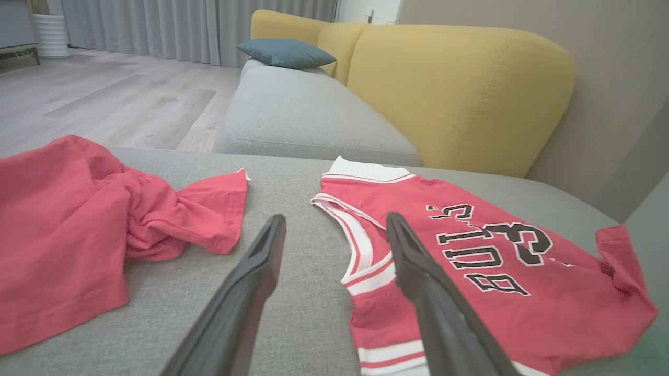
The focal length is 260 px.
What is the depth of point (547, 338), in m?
0.216
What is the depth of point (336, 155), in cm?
66.1
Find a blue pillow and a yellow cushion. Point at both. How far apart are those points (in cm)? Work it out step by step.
Blue pillow: pixel (289, 53), depth ~ 152.8 cm
Yellow cushion: pixel (468, 85), depth ~ 63.4 cm
Gap in the image plane ~ 85.4 cm
Depth gap = 152.8 - 63.4 = 89.4 cm
Distance = sqrt(gap in the image plane**2 + depth gap**2) = sqrt(85.4**2 + 89.4**2) = 123.6 cm
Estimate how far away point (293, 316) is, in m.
0.203
